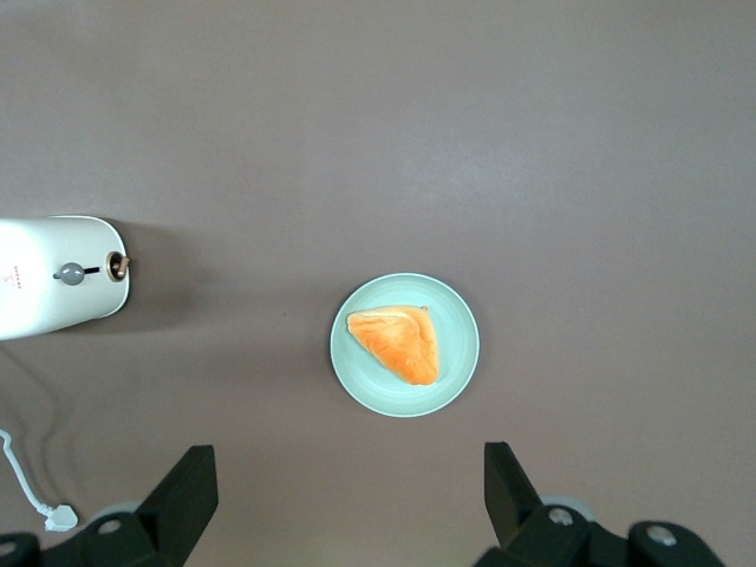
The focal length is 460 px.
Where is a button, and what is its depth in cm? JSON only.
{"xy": [73, 274], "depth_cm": 47.9}
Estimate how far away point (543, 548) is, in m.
0.084
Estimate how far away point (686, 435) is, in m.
0.656
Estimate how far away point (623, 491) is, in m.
0.667
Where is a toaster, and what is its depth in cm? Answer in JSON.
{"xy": [53, 289], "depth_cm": 47.5}
